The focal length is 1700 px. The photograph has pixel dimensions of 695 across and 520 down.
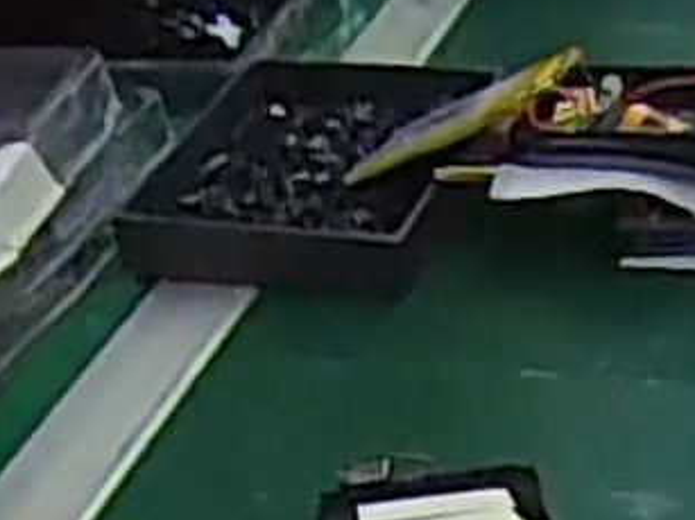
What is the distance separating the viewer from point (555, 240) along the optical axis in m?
0.60

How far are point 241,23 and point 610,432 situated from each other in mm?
350

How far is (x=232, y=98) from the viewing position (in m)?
0.75

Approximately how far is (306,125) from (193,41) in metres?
0.12

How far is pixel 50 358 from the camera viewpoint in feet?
2.00

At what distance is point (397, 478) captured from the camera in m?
0.50

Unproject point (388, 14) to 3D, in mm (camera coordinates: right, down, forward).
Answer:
(20, -121, 850)

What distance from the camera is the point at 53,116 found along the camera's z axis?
659 millimetres

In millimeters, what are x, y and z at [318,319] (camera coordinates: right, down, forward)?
(-10, 21, 597)

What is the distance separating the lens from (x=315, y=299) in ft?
1.98

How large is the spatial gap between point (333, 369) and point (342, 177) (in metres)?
0.11

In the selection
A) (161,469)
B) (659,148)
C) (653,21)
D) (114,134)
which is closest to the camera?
(161,469)

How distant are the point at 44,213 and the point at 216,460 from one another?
123 mm

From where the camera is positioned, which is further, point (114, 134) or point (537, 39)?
point (537, 39)

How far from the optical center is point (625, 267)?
0.60 m

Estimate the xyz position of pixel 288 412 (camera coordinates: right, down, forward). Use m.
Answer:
(-0.019, 0.049, 0.546)

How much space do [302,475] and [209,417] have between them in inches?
1.88

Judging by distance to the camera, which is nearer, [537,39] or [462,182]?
[462,182]

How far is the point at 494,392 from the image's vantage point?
1.760 feet

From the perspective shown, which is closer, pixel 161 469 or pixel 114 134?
pixel 161 469

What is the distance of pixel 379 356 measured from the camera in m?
0.57

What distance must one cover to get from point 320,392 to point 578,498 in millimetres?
107

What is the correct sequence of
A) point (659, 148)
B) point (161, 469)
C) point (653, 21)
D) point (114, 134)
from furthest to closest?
point (653, 21) → point (114, 134) → point (659, 148) → point (161, 469)
